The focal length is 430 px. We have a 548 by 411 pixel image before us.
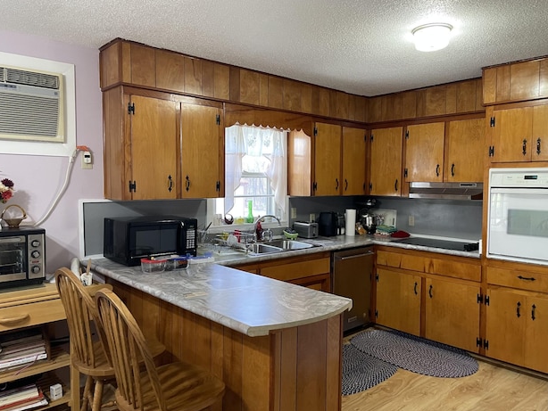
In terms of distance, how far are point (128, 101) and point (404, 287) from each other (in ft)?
9.48

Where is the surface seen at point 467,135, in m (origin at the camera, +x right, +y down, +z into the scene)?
(1.75, -0.63, 3.86)

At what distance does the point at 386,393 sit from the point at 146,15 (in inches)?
114

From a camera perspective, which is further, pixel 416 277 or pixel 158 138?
pixel 416 277

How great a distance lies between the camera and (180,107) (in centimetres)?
314

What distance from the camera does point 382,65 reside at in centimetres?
341

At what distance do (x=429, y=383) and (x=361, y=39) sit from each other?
2.51 meters

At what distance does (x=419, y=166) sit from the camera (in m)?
4.21

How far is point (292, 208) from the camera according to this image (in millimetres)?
4401

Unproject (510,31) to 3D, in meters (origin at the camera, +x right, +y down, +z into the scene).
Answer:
(1.45, -1.07, 2.62)

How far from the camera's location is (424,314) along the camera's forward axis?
3.88m

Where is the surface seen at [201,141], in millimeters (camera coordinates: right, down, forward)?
(-558, -493, 3281)

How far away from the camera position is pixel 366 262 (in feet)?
13.6

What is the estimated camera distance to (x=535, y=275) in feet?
10.5

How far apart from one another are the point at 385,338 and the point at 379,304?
34 cm

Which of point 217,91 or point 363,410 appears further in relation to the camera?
point 217,91

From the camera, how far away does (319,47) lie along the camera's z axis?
2.99 m

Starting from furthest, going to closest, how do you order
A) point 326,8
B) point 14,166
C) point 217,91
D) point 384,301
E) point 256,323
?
point 384,301 > point 217,91 > point 14,166 > point 326,8 > point 256,323

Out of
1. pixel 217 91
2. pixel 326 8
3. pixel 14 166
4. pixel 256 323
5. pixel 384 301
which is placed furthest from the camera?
pixel 384 301

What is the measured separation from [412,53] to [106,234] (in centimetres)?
255

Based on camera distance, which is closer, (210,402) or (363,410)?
(210,402)

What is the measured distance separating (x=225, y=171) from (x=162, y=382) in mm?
2090

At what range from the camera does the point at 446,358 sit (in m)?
3.59
